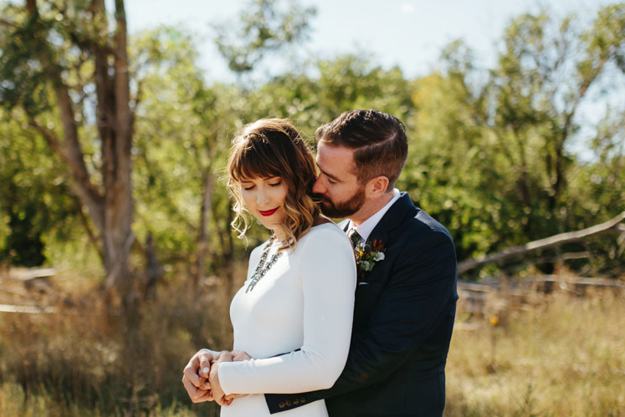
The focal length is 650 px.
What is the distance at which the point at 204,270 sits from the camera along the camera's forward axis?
12.7 metres

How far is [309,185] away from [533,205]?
1268 cm

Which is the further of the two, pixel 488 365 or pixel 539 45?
pixel 539 45

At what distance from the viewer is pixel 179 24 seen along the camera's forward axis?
12.7 metres

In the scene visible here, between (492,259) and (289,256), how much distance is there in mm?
9429

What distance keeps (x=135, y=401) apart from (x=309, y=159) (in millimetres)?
3813

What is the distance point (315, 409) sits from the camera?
218cm

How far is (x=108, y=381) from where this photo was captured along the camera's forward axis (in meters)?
6.58

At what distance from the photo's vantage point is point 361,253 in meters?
2.36

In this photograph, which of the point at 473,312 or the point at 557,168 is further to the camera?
the point at 557,168

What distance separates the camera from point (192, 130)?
40.0 feet

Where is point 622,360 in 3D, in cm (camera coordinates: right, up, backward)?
(346, -171, -742)

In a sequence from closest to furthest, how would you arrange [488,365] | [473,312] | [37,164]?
[488,365], [473,312], [37,164]

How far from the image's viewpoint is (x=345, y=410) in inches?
88.8

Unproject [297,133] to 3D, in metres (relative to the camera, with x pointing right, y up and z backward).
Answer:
(-0.06, 0.27, -2.30)

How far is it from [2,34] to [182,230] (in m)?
5.62

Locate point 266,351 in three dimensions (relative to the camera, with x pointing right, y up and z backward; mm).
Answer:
(-158, -488, -2196)

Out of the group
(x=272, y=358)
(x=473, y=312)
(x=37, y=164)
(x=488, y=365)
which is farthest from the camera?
(x=37, y=164)

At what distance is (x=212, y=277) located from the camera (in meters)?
12.2

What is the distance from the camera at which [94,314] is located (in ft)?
28.9

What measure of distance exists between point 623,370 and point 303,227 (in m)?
6.13

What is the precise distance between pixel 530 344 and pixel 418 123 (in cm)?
846

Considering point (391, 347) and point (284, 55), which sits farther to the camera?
point (284, 55)
